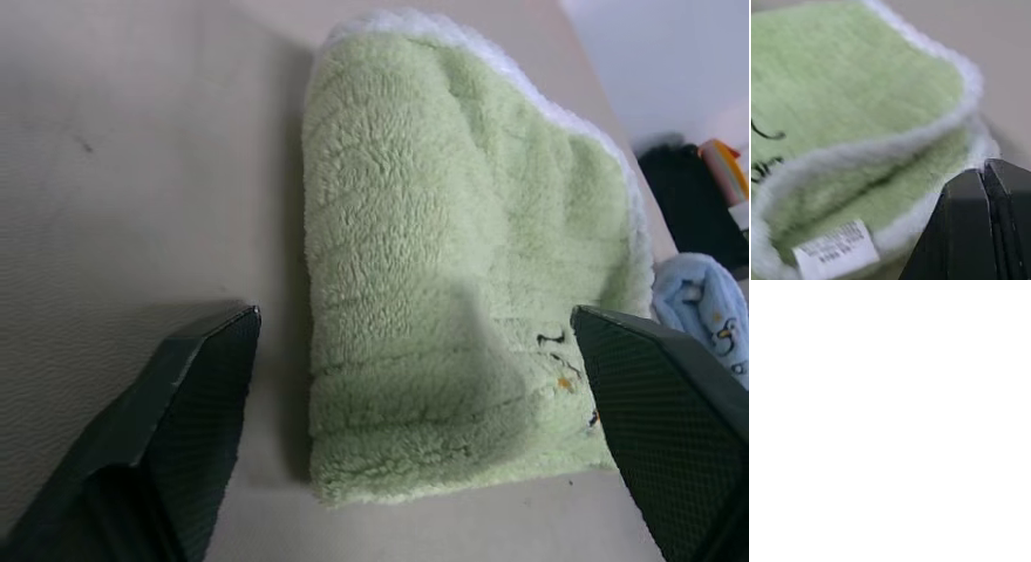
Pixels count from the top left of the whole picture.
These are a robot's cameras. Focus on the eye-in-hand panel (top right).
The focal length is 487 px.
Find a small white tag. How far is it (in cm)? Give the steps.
Pixel: (835, 253)
Edges: (799, 269), (871, 239)
Apparent span = sqrt((871 - 799)^2 + (269 - 239)^2) = 78 px
True span ≈ 2.5 cm
Depth = focal length * true span / apparent span = 487 * 2.5 / 78 = 15.6 cm
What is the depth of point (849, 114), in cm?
21.0
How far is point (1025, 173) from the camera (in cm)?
8.8
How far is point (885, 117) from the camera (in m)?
0.208
